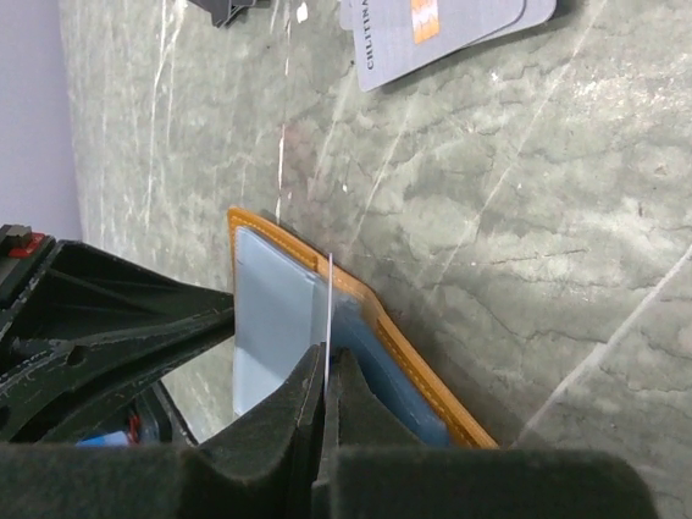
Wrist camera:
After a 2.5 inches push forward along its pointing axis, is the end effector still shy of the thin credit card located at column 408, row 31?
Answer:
No.
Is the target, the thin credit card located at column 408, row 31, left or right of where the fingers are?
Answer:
Right.
